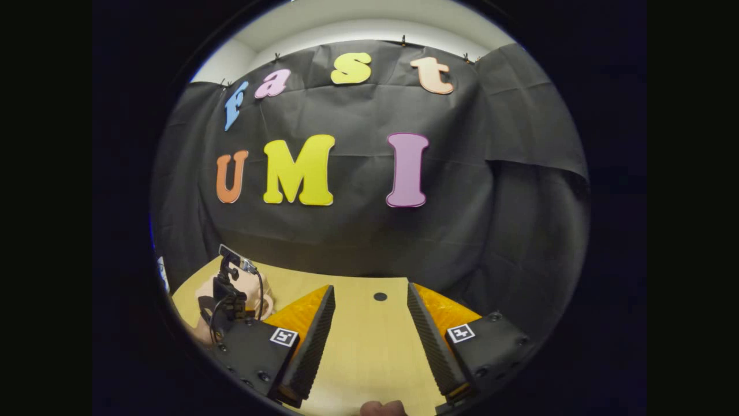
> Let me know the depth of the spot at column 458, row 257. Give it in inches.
Around 34.4 in.
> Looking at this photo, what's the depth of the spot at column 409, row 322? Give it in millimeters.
It's 588 mm away.
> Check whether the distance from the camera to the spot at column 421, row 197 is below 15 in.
No
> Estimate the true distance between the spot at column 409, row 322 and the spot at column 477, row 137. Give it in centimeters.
Just about 97.8 cm.
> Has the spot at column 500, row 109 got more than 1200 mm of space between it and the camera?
No
